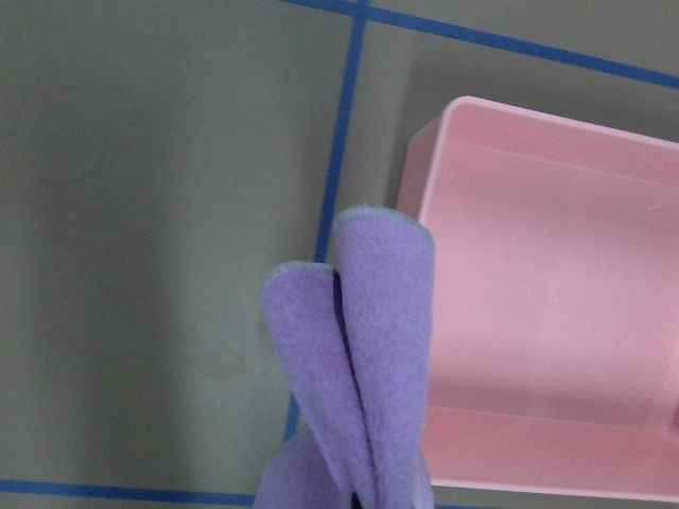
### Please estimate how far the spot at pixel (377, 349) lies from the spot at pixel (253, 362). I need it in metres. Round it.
Around 0.30 m, point to point.

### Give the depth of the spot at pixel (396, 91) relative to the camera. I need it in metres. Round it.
0.38 m, roughly.

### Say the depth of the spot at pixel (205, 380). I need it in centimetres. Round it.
The camera is 39 cm from the spot at pixel (205, 380).

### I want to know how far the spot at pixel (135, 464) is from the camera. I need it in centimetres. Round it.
Its depth is about 39 cm.

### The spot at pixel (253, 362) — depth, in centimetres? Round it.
About 39 cm.

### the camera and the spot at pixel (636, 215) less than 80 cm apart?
Yes

